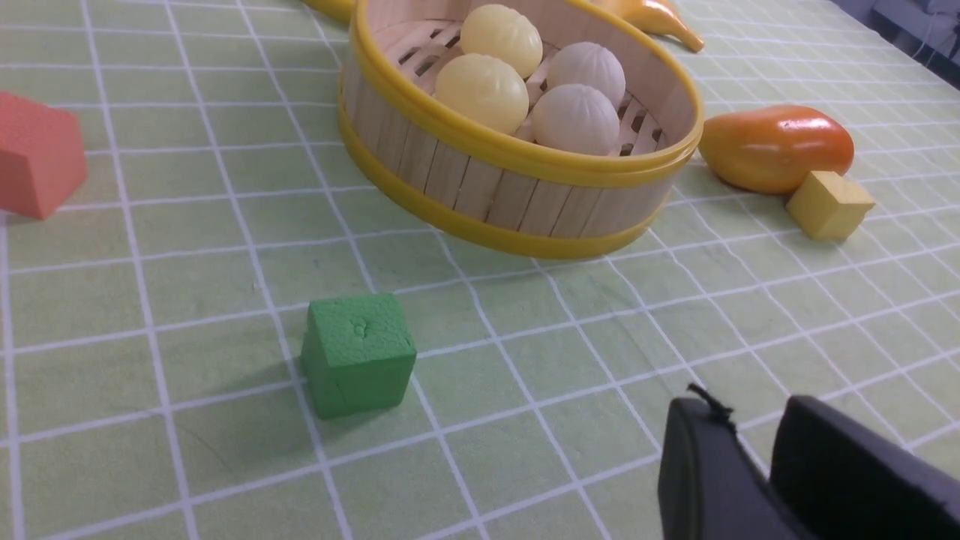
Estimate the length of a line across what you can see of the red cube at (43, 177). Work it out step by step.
Physical size ≈ 5.0 cm
Edge pixels: (43, 104), (43, 219)
Apparent size = 219 - 104 = 115 px
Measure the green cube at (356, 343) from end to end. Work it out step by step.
Physical size ≈ 4.7 cm
Edge pixels: (348, 297), (369, 410)
Apparent size = sqrt((369 - 348)^2 + (410 - 297)^2) = 115 px
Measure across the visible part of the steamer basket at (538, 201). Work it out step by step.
Physical size ≈ 21.6 cm
Edge pixels: (340, 129), (701, 129)
Apparent size = 701 - 340 = 361 px
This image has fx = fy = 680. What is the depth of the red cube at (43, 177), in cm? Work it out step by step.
Depth = focal length * physical size / apparent size = 680 * 5.0 / 115 = 29.6 cm
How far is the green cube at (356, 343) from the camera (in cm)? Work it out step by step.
Depth = focal length * physical size / apparent size = 680 * 4.7 / 115 = 27.8 cm
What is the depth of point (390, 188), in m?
0.38
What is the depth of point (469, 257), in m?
0.36
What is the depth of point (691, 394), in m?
0.34
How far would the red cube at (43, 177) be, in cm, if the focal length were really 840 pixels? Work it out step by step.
Depth = focal length * physical size / apparent size = 840 * 5.0 / 115 = 36.5 cm
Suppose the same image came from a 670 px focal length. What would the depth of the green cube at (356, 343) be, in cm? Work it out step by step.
Depth = focal length * physical size / apparent size = 670 * 4.7 / 115 = 27.4 cm
